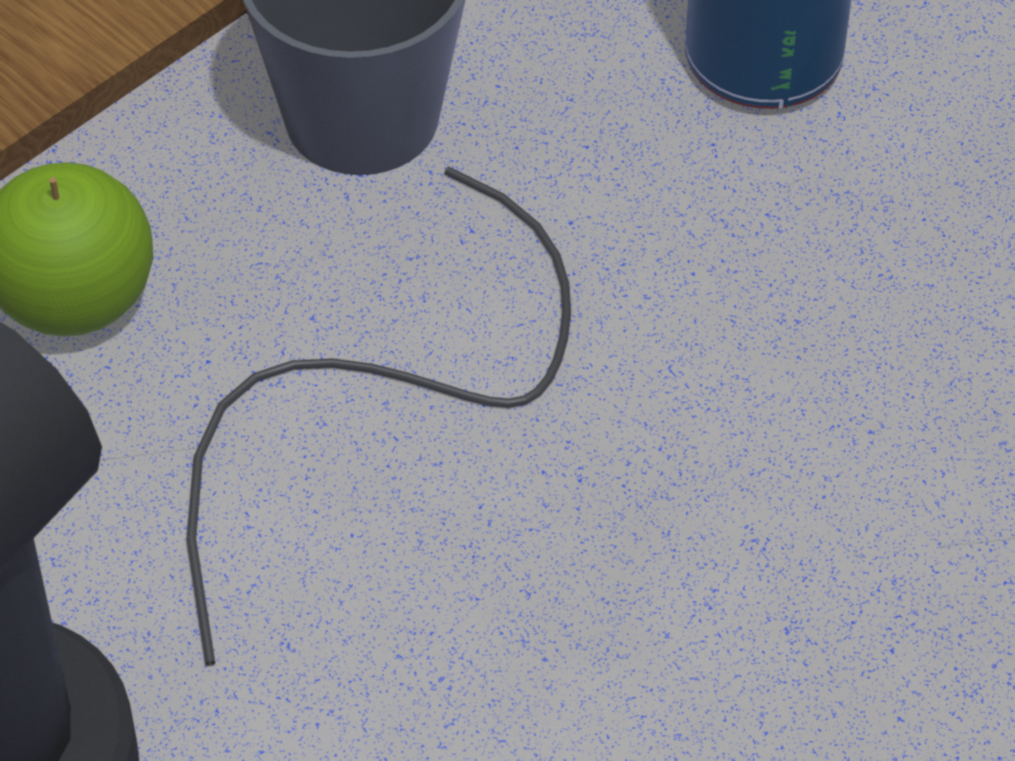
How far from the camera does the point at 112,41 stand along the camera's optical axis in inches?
49.60

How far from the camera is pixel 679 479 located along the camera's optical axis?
1151 millimetres

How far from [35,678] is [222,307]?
0.806ft

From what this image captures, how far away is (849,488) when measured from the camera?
1149 millimetres

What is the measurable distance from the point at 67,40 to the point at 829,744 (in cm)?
43.5

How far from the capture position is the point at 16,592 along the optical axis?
951mm

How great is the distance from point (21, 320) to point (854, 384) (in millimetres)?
318

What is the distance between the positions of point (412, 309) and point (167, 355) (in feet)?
0.318

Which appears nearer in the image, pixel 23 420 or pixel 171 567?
pixel 23 420

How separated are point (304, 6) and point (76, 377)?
183mm

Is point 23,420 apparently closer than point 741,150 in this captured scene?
Yes

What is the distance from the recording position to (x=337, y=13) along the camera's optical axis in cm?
125.3

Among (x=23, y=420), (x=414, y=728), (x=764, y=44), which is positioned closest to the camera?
(x=23, y=420)

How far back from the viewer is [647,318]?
119.6cm

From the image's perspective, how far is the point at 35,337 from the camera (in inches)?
46.82

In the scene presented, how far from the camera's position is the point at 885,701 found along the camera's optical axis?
109.4 centimetres

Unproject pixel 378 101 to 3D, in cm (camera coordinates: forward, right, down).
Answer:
(119.1, -5.0, -10.8)

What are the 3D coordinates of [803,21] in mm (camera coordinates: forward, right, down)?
(1213, 117, -142)

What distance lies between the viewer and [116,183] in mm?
1169

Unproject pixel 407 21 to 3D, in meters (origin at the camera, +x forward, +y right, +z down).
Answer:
(1.250, -0.041, -0.146)

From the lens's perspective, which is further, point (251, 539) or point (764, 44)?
point (764, 44)

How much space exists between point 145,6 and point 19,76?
2.46 inches

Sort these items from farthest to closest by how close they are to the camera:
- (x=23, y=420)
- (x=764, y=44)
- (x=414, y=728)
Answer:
1. (x=764, y=44)
2. (x=414, y=728)
3. (x=23, y=420)
